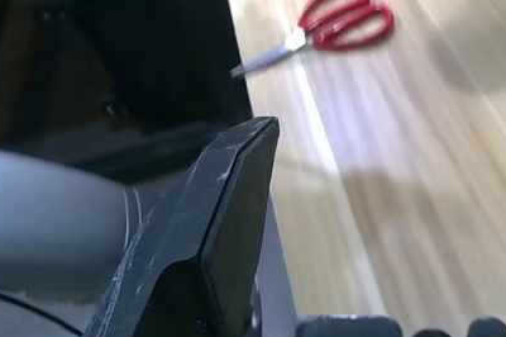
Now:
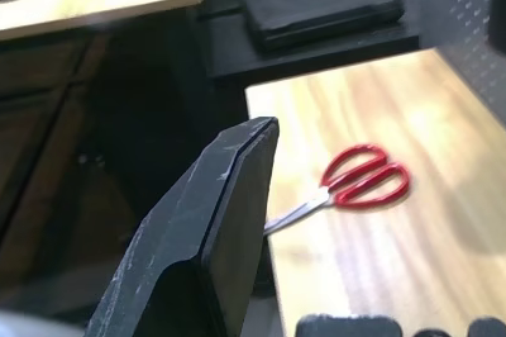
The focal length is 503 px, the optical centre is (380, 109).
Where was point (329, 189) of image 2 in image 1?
[308, 31]
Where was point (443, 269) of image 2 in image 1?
[428, 107]
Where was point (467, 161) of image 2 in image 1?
[455, 2]
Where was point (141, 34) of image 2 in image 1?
out of view
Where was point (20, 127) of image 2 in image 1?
out of view
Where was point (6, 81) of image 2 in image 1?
out of view
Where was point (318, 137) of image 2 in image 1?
out of view
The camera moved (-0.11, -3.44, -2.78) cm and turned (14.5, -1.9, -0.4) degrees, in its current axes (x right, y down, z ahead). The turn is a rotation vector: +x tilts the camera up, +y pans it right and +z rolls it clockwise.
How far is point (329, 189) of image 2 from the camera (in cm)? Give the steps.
Same point in image 1: (308, 31)
Lens distortion: small
Corrected for the turn = (308, 31) rotated by (-14.5, 1.9, 0.4) degrees = (326, 159)
Disparity in y = 159 − 189 = -30 px
Pixels from centre = 159 − 109 = 50 px
Depth = (focal length × move down − pixels from centre × move ahead) / disparity = (503 × (-3.44) − 50 × (-2.78)) / (-30) = (-1730.32 − (-139)) / (-30) = -1591.32 / (-30) = 53.0 cm
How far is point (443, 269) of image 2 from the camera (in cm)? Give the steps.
Same point in image 1: (428, 107)
Lens distortion: small
Corrected for the turn = (428, 107) rotated by (-14.5, 1.9, 0.4) degrees = (446, 238)
Disparity in y = 238 − 269 = -31 px
Pixels from centre = 238 − 109 = 129 px
Depth = (focal length × move down − pixels from centre × move ahead) / disparity = (503 × (-3.44) − 129 × (-2.78)) / (-31) = (-1730.32 − (-358.62)) / (-31) = -1371.7 / (-31) = 44.2 cm
